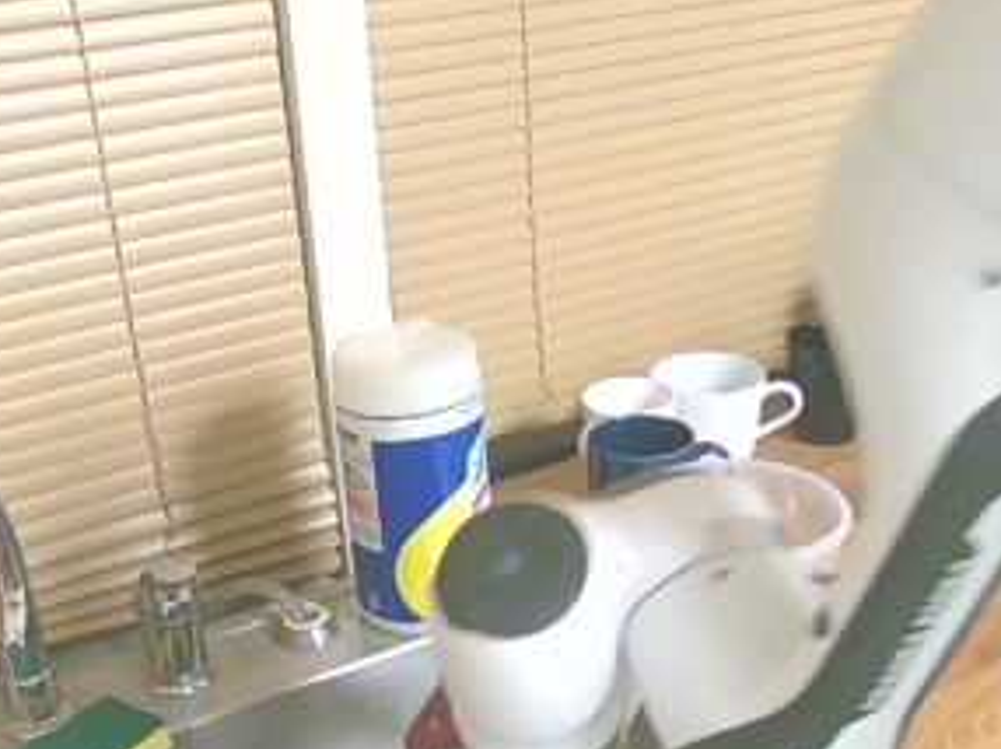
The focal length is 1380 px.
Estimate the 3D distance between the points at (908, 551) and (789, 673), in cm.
8.8
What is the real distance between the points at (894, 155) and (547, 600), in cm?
23.1
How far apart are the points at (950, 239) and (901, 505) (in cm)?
10.1
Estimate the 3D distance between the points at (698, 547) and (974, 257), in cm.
20.4
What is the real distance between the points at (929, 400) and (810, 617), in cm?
15.3
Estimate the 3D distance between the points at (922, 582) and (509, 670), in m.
0.18
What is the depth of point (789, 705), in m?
0.57
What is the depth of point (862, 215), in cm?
49.3
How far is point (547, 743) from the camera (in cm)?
65.8
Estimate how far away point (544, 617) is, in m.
0.59
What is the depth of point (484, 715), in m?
0.64
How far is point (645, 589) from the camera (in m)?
0.63
